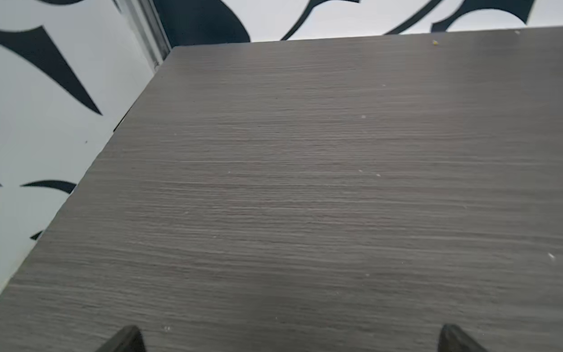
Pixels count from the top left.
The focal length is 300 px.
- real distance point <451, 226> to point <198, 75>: 33.9 cm.
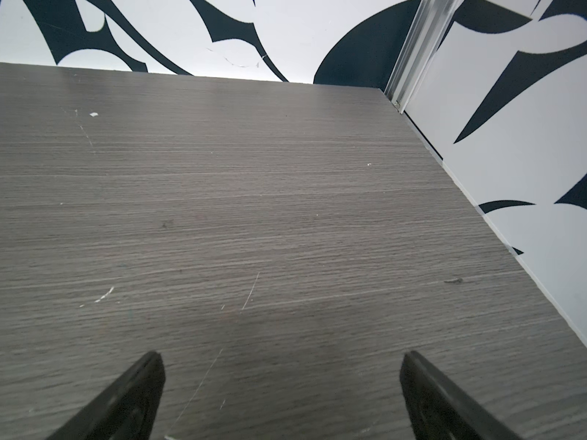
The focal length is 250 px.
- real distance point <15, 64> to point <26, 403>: 44.6 cm.
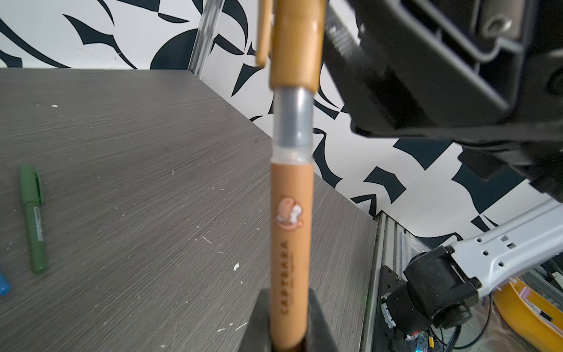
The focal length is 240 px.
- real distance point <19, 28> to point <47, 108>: 16.1 cm.
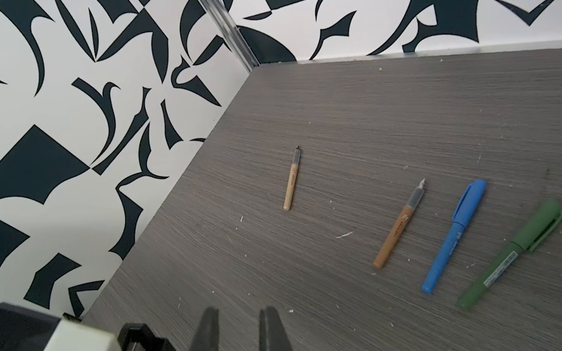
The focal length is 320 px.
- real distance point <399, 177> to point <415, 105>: 12.7 cm.
